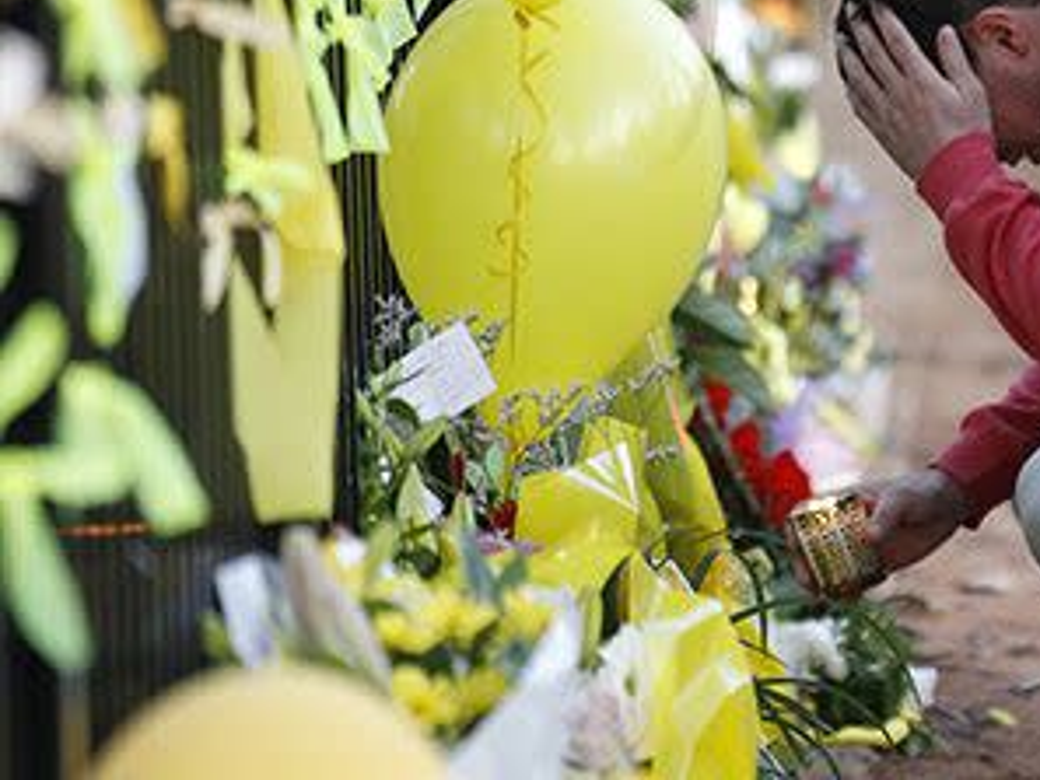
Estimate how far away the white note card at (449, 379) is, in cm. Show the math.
Edge pixels: (393, 398), (481, 347)
Actual size ≈ 9.1 cm
Size in pixels = √((481 - 393)² + (398 - 347)²) = 102 px
Focal length ≈ 7500 px
Distance from the camera = focal length × actual size / size in pixels = 7500 × 9.1 / 102 = 669.1 cm
